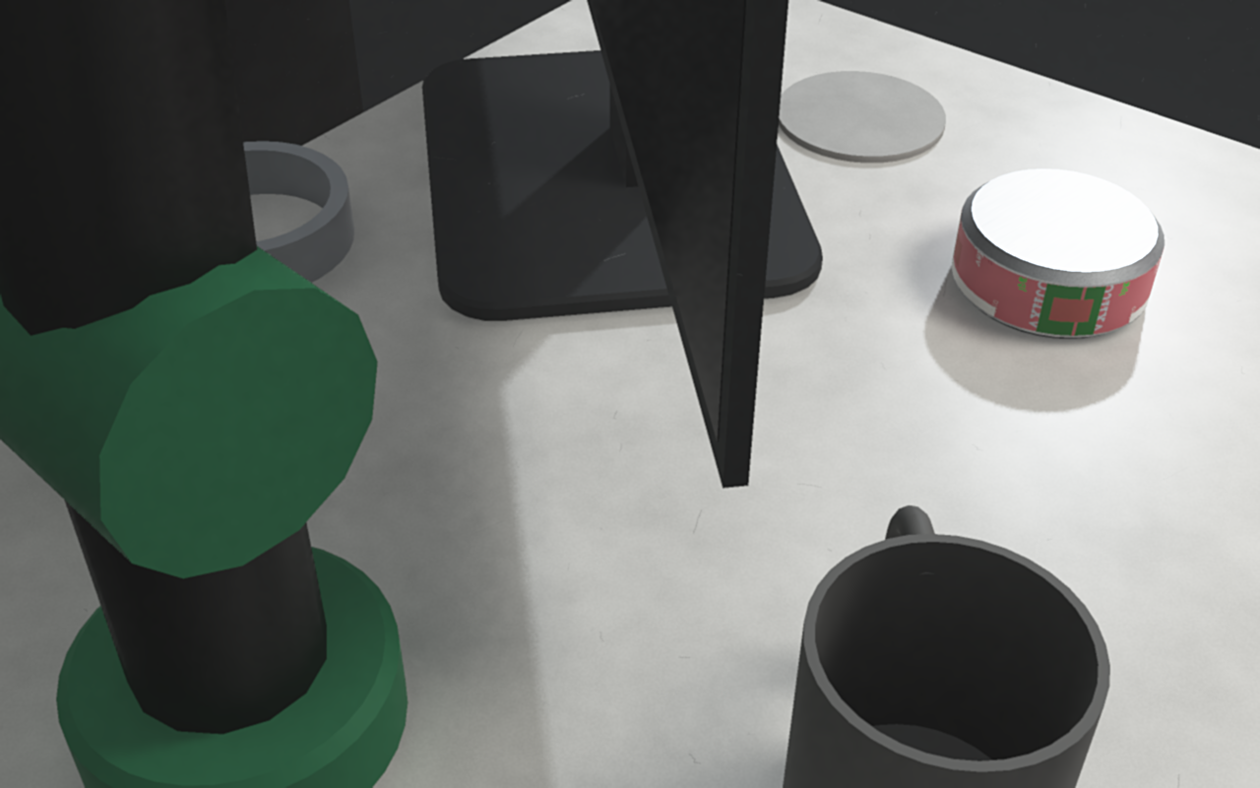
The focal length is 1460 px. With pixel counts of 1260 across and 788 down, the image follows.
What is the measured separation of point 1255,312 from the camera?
2.067ft

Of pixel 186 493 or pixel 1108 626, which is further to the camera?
pixel 1108 626

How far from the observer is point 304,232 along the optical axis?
62.8 cm

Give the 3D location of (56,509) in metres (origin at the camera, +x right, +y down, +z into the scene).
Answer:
(-0.210, 0.042, 0.535)

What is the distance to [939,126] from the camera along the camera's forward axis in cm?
73.9

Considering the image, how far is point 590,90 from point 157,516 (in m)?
0.465

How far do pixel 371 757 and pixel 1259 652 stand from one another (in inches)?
11.52

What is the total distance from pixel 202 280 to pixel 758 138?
138 millimetres

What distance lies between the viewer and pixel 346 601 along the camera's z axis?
45.7 centimetres

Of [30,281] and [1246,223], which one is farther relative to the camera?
[1246,223]

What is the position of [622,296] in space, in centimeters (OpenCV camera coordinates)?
(-0.3, -4.1, 62.1)

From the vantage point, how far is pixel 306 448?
1.186 feet

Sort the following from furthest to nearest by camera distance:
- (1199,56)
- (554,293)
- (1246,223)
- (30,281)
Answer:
(1199,56) > (1246,223) > (554,293) > (30,281)

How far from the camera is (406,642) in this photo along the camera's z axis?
0.489 metres

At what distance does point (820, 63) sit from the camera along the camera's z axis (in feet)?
2.613

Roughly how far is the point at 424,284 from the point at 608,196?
0.321 feet

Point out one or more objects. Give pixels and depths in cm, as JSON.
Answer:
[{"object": "can", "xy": [1057, 253], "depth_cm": 60.2}, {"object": "mug", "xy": [944, 669], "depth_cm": 44.0}]

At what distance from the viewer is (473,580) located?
510 millimetres
